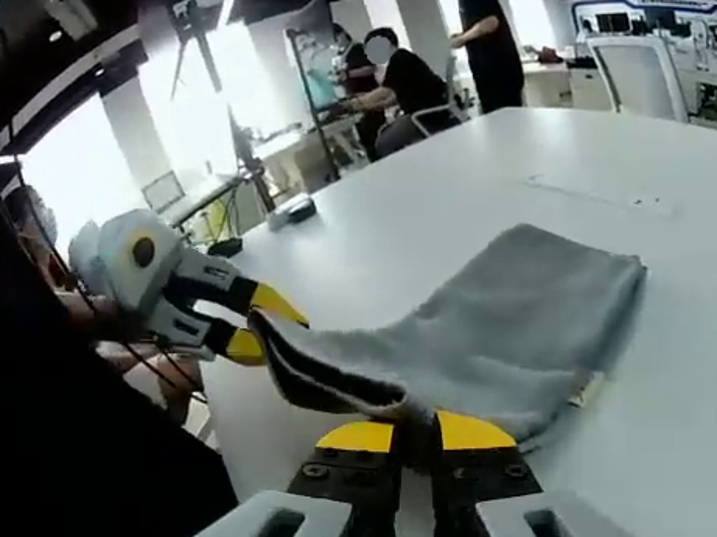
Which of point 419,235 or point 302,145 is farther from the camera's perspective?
point 302,145

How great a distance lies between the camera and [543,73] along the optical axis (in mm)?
2330

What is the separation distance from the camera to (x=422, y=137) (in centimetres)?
213.5

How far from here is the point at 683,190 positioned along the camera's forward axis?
30.7 centimetres

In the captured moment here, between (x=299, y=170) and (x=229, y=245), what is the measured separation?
7.904ft

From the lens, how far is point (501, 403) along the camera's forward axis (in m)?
0.203

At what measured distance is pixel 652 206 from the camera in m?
0.315

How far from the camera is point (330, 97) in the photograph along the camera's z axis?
5.955 ft

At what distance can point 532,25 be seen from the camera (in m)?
4.064

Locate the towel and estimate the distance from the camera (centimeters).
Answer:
(512, 324), 26.2 centimeters

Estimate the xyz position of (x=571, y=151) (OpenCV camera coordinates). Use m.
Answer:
(0.428, -0.244, 0.542)

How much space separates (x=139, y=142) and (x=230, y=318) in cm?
434.1

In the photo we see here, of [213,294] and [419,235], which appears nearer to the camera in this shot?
[213,294]

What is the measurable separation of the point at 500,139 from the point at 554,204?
40.7 centimetres

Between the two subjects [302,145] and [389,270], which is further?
[302,145]

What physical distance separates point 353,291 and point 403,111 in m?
2.136

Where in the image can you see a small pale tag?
(584,393)

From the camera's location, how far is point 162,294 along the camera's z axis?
0.774ft

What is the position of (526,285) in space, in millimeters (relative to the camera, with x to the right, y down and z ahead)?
(162, 17, 290)
